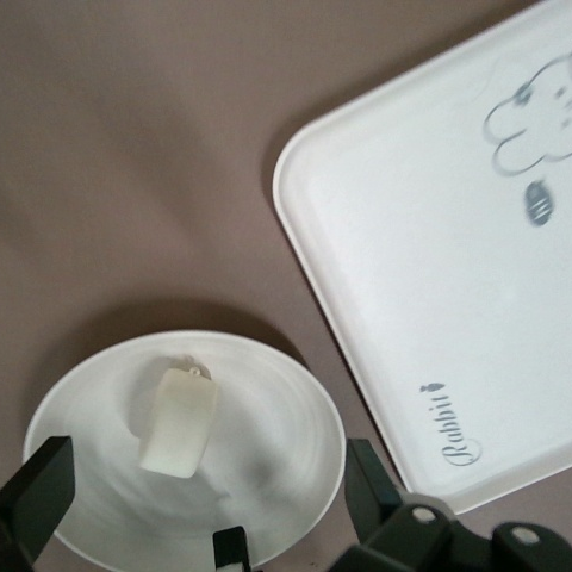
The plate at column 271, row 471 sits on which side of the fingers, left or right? right
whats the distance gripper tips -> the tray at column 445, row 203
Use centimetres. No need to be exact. 19 centimeters
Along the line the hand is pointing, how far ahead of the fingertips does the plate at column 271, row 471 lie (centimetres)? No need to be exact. 14 centimeters
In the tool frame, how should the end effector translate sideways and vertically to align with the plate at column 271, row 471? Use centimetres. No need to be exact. right: 3 centimeters, down: 7 centimeters
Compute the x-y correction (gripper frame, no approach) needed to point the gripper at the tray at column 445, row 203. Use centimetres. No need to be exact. right: 13 centimeters, up: 10 centimeters
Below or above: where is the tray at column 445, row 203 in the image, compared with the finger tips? above
